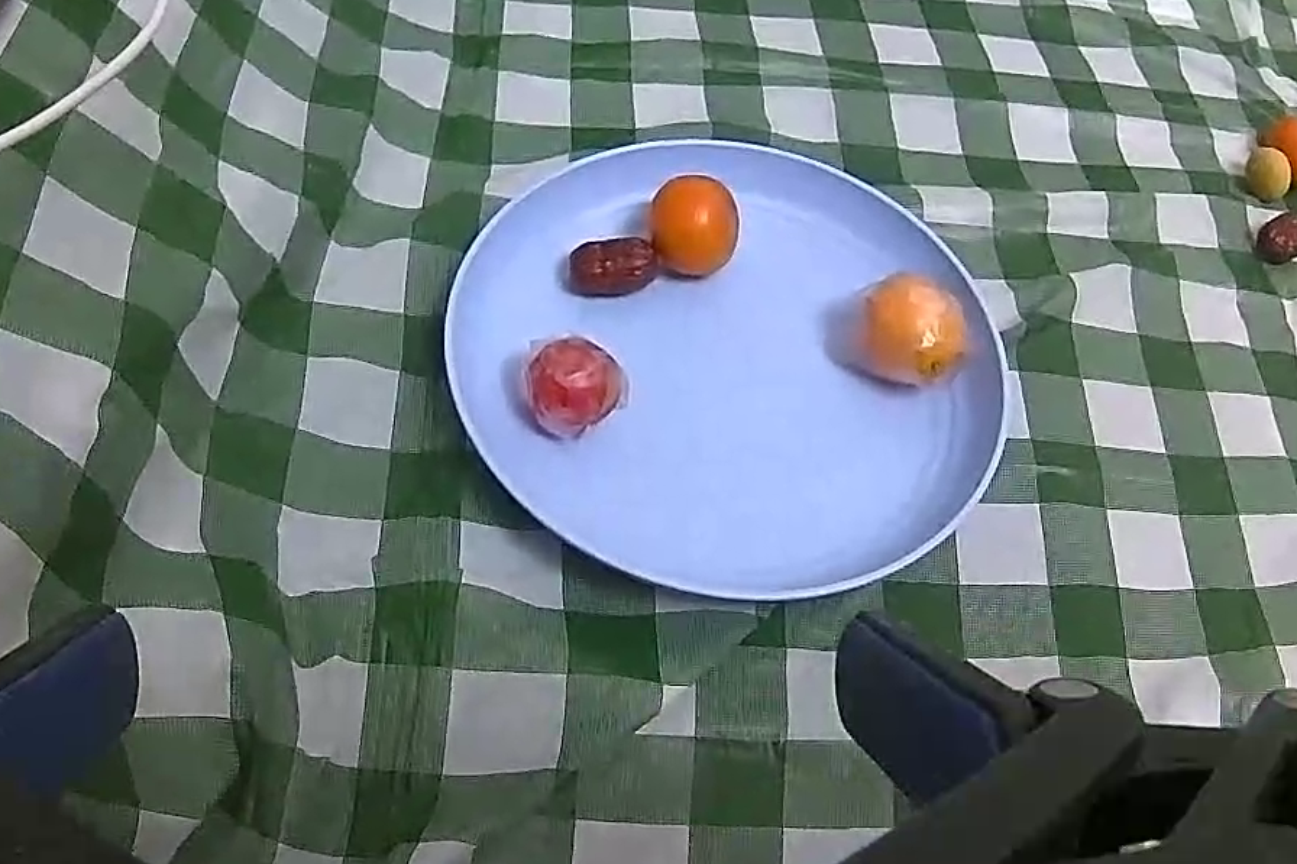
How far off is the plate at (754, 465) from the dark date at (601, 269), in inches? Reply in plain English.
I get 3.6 in.
Does a 0.6 in opening suffice to grasp the orange at (689, 223) across its width? True or false?
false
